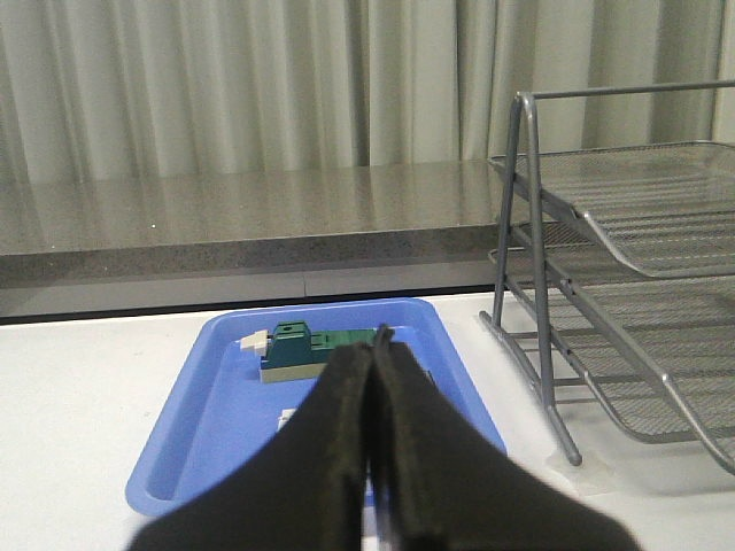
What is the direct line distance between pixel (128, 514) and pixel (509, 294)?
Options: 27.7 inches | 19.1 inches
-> 19.1 inches
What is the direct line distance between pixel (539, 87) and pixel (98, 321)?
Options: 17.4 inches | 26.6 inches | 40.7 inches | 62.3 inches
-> 40.7 inches
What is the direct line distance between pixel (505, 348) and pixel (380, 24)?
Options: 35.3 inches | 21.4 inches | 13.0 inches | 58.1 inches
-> 35.3 inches
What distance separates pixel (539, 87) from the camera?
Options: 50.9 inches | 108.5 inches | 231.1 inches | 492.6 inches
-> 50.9 inches
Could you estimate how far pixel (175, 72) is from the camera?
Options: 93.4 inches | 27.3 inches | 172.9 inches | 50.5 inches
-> 50.5 inches
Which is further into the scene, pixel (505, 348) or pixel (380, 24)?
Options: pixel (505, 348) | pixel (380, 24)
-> pixel (380, 24)
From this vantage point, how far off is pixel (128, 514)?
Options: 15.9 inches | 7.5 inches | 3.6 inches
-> 15.9 inches
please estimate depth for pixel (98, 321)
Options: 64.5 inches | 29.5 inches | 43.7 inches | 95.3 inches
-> 29.5 inches
